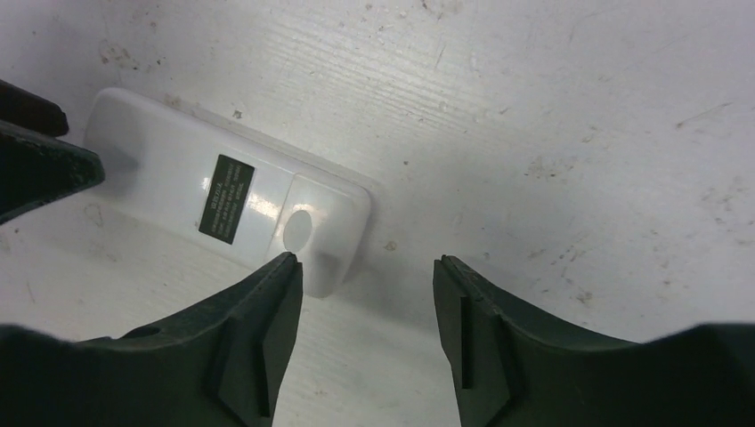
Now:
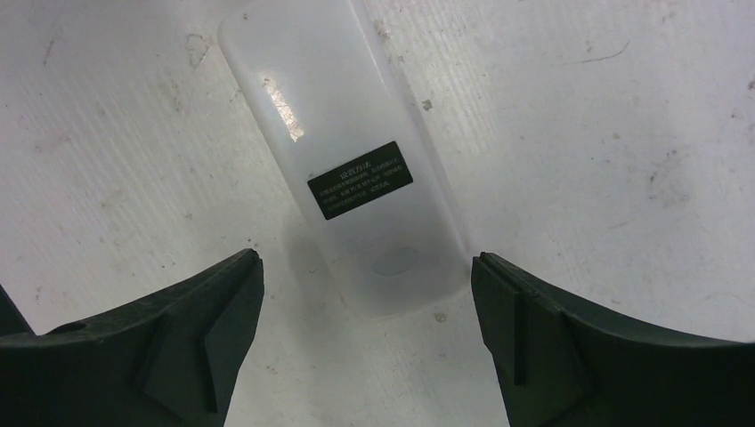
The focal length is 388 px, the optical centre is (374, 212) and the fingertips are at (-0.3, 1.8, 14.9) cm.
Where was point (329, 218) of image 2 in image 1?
[231, 242]
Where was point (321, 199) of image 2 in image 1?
[216, 233]
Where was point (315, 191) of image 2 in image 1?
[208, 231]
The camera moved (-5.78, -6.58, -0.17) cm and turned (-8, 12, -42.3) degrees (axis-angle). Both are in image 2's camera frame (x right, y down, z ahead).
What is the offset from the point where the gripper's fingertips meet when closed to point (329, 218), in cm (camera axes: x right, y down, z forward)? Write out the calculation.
Match in image 1: (231, 242)
Lens distortion: small
Without the rotation = (231, 242) rotated by (8, -12, 42.3) degrees = (174, 44)
Shift in y = 44 - 218 = -174 px
Pixels from centre = 44 - 212 = -168 px
Depth = (focal length * move down - pixels from centre * move ahead) / shift = (388 * (-6.58) - (-168) * (-0.17)) / (-174) = (-2553.04 - 28.56) / (-174) = -2581.6 / (-174) = 14.8 cm
Right of the camera = (x - centre x) * depth / focal length = (329 - 374) * 14.8 / 388 = -1.7 cm
Down from the camera = (y - centre y) * depth / focal length = (218 - 212) * 14.8 / 388 = 0.2 cm
Offset = (right, down, depth) - fingertips = (-1.7, 0.2, 14.8) - (-0.3, 1.8, 14.9) = (-1.4, -1.6, -0.1) cm
Is that point where the fingertips would close? maybe
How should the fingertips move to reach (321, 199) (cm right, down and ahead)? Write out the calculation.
Match in image 1: (216, 233)
Lens distortion: small
Without the rotation = (216, 233) rotated by (8, -12, 42.3) degrees = (166, 24)
Shift in y = 24 - 199 = -175 px
Pixels from centre = 24 - 212 = -188 px
Depth = (focal length * move down - pixels from centre * move ahead) / shift = (388 * (-6.58) - (-188) * (-0.17)) / (-175) = (-2553.04 - 31.96) / (-175) = -2585 / (-175) = 14.8 cm
Right of the camera = (x - centre x) * depth / focal length = (321 - 374) * 14.8 / 388 = -2.0 cm
Down from the camera = (y - centre y) * depth / focal length = (199 - 212) * 14.8 / 388 = -0.5 cm
Offset = (right, down, depth) - fingertips = (-2.0, -0.5, 14.8) - (-0.3, 1.8, 14.9) = (-1.7, -2.3, -0.1) cm
Is that point where the fingertips would close? no
